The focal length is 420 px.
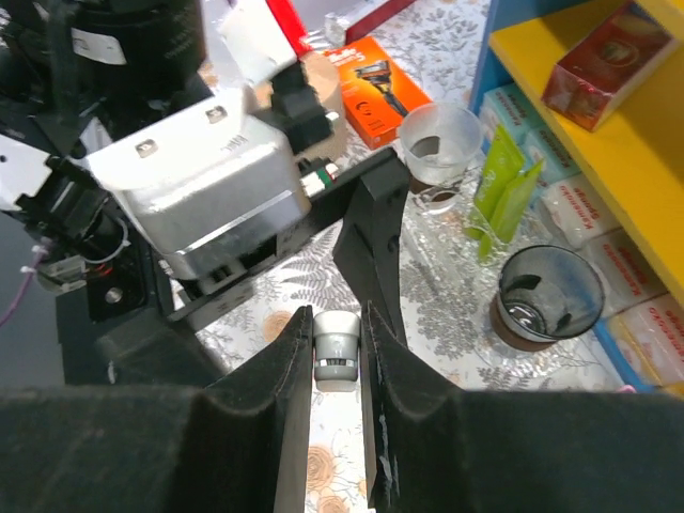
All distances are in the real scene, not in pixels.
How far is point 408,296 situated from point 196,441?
0.444m

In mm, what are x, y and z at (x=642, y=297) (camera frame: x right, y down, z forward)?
(271, 33, 375)

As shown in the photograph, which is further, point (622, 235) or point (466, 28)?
point (466, 28)

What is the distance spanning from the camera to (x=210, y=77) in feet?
2.143

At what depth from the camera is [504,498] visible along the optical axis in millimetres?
29

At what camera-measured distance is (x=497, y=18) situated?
41.6 cm

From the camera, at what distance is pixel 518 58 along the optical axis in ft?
1.347

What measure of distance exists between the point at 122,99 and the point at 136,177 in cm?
9.0

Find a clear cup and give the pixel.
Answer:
(438, 145)

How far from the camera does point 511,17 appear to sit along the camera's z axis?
421 millimetres

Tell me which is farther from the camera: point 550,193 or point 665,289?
point 550,193

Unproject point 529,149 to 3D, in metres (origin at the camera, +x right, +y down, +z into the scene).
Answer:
(0.210, -0.126, 0.467)

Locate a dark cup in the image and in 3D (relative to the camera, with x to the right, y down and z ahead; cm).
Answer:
(540, 289), at (19.0, 2.7, 40.2)

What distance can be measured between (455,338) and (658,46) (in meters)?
0.312

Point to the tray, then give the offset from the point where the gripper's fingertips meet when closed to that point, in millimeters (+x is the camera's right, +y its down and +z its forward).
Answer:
[428, 262], offset (100, -18, 334)

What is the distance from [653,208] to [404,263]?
0.240 metres

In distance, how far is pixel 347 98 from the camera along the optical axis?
0.572 metres

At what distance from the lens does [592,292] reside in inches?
13.46

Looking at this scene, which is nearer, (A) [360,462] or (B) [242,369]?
(B) [242,369]

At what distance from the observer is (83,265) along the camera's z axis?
1.725 ft
